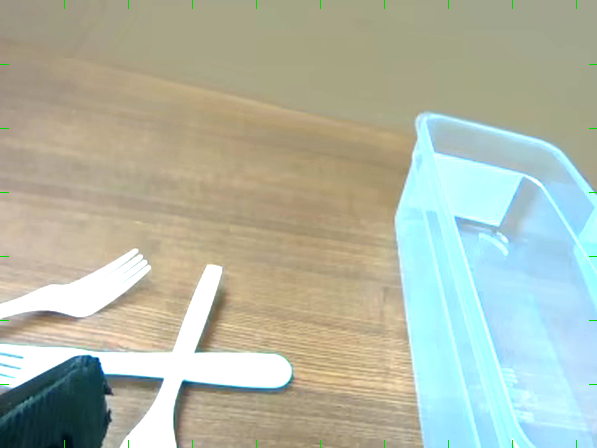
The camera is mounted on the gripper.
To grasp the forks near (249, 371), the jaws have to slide left.
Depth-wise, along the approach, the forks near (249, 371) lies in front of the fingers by 5.7 in.
